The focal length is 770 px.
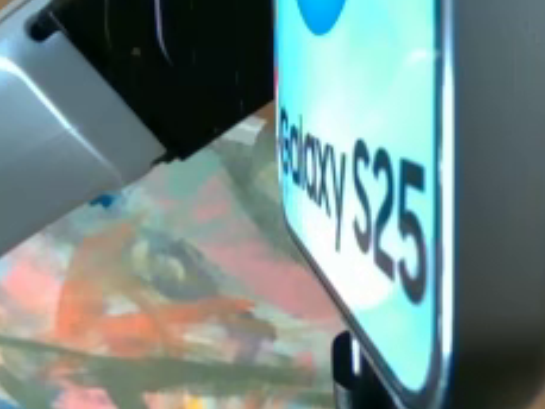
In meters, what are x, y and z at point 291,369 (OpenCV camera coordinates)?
(0.032, 0.255, 1.196)

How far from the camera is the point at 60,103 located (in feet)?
0.745

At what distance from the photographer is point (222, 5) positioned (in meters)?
0.213

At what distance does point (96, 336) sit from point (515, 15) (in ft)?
3.682

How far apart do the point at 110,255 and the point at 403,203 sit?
39.31 inches

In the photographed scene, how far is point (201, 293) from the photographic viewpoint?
1.079m

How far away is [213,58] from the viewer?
221mm

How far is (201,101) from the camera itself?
228 millimetres

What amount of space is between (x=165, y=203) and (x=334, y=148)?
91.7 cm

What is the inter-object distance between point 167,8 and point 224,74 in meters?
0.024

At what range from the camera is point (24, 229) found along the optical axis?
0.251 m

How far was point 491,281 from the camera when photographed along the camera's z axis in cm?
4.2

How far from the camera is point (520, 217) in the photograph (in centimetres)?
4.2

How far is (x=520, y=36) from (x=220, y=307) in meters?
1.074

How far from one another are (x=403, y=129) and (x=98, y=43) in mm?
186

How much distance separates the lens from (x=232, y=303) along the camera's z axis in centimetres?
109.5

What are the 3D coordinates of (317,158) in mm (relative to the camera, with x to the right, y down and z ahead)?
(5, -5, 75)

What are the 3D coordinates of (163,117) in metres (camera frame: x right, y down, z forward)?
(-0.031, -0.025, 0.231)
